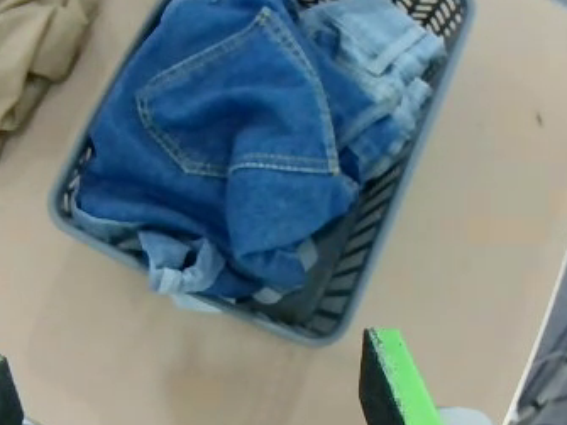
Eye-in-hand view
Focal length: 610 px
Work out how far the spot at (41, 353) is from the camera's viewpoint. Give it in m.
0.501 m
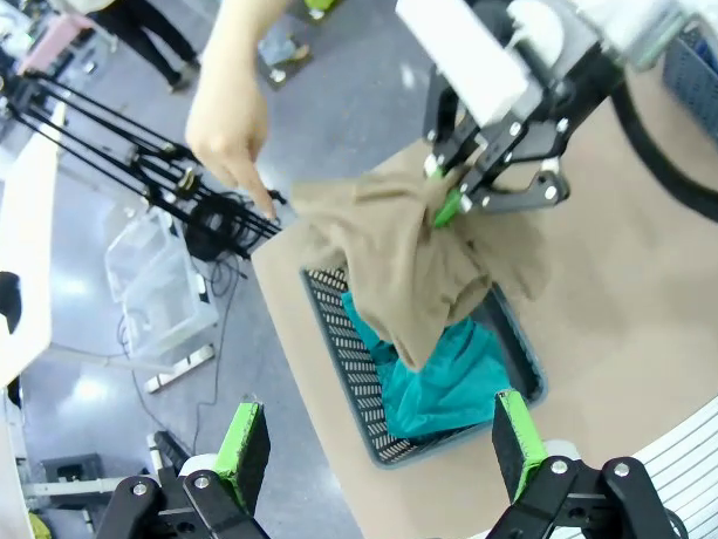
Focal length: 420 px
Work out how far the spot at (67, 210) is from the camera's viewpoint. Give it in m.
2.857 m
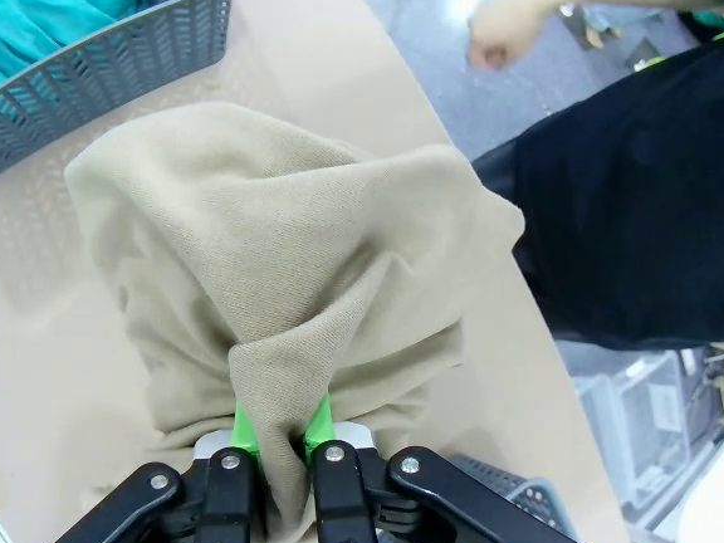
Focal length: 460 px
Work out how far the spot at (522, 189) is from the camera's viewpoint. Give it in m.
0.519 m
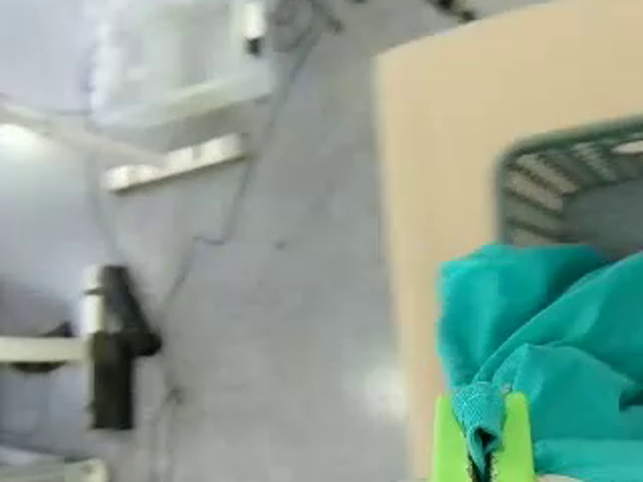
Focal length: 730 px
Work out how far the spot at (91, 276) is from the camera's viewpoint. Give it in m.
2.065 m
